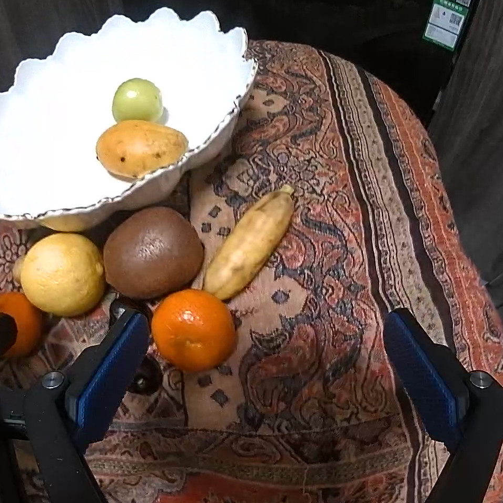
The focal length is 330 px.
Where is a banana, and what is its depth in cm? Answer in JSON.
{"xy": [253, 239], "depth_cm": 20.0}
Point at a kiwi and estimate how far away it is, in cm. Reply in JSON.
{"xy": [154, 254], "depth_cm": 17.4}
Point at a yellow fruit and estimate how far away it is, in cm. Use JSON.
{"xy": [63, 280], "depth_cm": 16.0}
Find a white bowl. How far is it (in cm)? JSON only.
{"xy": [37, 170], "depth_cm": 25.1}
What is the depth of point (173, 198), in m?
0.244
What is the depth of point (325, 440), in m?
0.152
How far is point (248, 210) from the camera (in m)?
0.215
